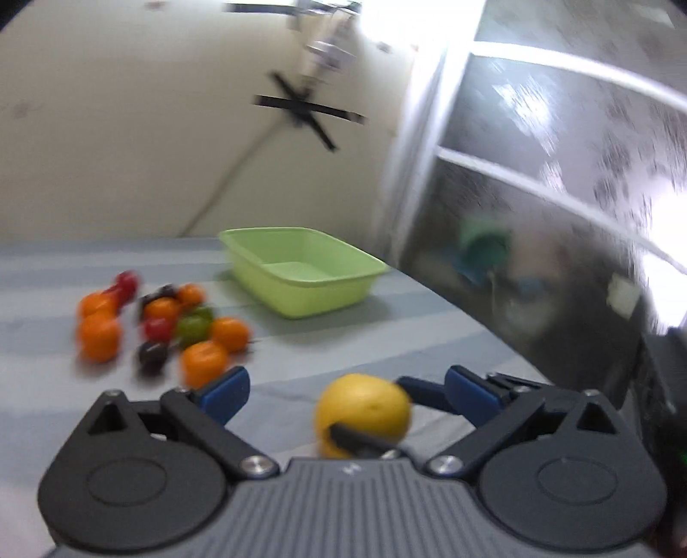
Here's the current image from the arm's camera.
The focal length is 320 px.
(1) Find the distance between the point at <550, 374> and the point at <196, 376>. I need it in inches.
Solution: 22.8 in
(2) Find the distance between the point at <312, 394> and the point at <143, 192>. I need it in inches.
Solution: 16.8 in
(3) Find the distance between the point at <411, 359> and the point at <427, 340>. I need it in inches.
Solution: 2.2 in
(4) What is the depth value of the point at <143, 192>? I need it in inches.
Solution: 16.5 in
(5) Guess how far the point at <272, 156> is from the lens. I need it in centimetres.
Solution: 52.8 cm
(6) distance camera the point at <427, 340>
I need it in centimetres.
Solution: 38.2 cm
